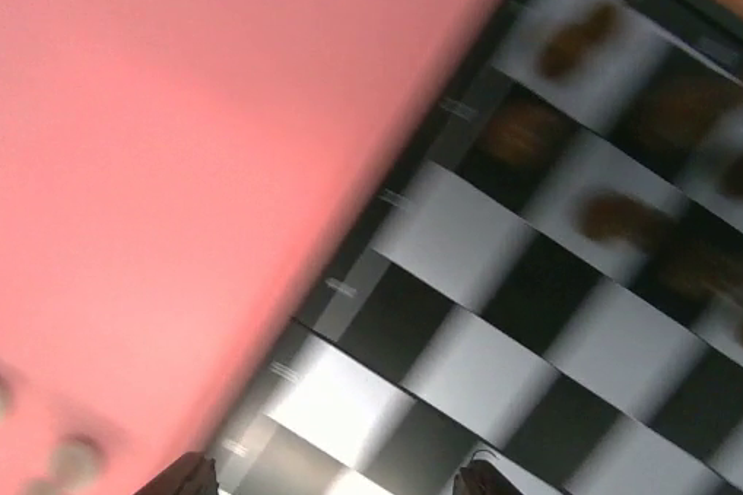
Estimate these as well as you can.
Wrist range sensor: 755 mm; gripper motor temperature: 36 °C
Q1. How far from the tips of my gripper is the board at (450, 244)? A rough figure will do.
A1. 10 cm

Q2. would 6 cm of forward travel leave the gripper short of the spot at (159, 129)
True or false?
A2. true

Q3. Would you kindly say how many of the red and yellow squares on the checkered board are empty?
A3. The board's squares are not red and yellow; they are black and white.

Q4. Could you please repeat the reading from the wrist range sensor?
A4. The wrist range sensor reads 755 mm.

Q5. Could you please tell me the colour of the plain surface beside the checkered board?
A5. Pink

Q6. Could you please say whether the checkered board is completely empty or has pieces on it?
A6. The checkered board has some brown pieces on it.

